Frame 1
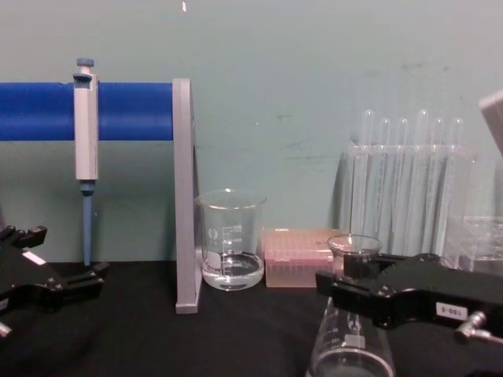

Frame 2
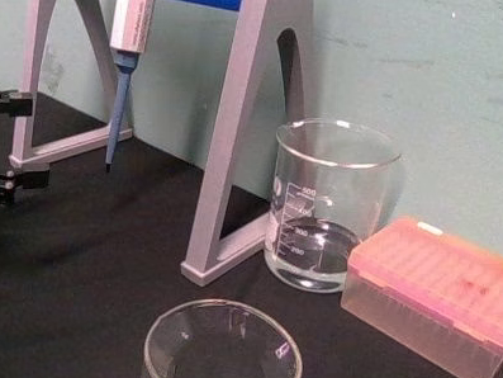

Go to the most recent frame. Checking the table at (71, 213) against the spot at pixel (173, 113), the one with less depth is the table at (71, 213).
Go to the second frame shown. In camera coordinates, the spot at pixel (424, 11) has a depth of thirty-nine centimetres.
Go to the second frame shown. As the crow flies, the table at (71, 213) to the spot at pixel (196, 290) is sixteen centimetres.
